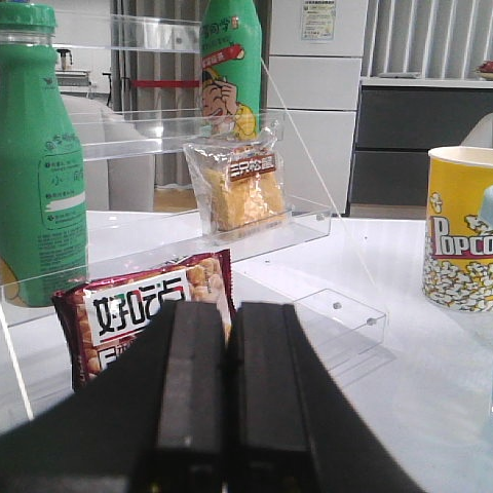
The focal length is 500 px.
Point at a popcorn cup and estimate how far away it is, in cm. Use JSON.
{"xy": [464, 251], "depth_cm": 56.8}
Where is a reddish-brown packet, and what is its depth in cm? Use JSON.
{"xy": [103, 312], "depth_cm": 33.8}
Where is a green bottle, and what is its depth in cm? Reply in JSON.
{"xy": [33, 149], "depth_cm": 33.3}
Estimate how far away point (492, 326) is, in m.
0.561
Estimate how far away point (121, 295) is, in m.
0.347
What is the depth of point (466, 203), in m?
0.552
